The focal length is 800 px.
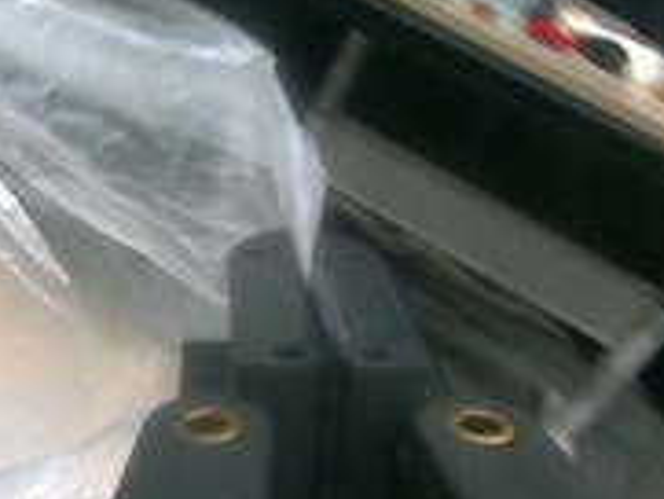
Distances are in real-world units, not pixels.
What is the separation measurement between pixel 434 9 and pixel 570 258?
72.0 cm

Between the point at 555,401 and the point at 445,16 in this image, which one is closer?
the point at 445,16

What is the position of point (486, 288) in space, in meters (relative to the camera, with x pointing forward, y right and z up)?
(2.038, 0.373, -0.098)

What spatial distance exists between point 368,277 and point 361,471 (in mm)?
28

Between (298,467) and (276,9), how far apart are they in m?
1.55

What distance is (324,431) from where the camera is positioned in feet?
0.28

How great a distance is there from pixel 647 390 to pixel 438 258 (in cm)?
57.3

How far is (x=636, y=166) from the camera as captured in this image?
0.94 meters

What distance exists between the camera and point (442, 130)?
1548 mm

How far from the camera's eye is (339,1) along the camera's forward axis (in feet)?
3.09

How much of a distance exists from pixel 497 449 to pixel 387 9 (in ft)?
3.02

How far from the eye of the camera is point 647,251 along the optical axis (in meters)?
1.55

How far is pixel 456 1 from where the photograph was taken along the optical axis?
110.5cm

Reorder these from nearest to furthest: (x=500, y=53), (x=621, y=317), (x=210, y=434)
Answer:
(x=210, y=434), (x=500, y=53), (x=621, y=317)

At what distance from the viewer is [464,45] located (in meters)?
0.95

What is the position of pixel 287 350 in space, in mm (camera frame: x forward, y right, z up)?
(84, -5, -11)

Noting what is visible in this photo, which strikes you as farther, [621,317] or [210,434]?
[621,317]

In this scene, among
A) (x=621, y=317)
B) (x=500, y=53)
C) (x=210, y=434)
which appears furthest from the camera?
(x=621, y=317)

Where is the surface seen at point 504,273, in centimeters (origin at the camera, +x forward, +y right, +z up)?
(162.9, 33.3, -4.9)

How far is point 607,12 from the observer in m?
1.40

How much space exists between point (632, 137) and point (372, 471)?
0.93 meters

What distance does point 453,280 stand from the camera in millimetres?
2010
